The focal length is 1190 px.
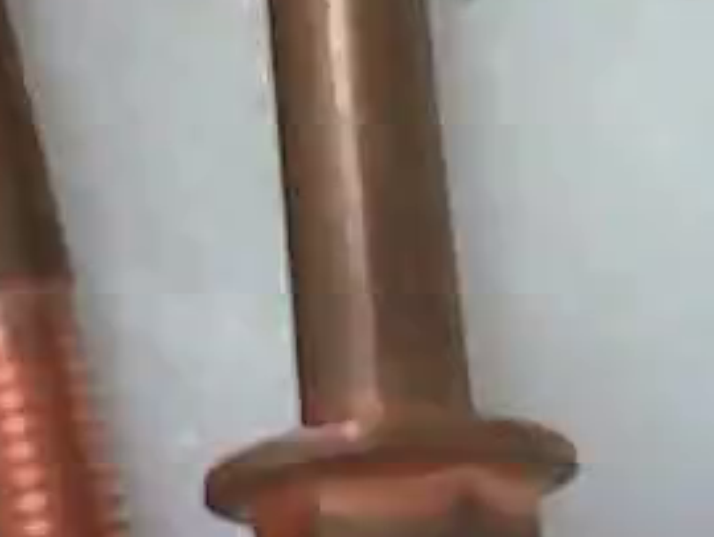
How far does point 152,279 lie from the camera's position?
0.551 ft

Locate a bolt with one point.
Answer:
[371,369]

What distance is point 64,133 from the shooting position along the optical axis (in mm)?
162

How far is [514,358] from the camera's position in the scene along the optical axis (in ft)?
0.577

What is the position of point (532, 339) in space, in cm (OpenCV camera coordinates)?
(2.5, 1.0, 17.5)

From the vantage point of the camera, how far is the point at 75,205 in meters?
0.164

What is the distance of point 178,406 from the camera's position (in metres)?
0.172

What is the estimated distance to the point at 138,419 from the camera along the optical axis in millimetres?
172

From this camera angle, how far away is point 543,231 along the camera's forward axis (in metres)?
0.172

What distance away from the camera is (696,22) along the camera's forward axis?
169mm
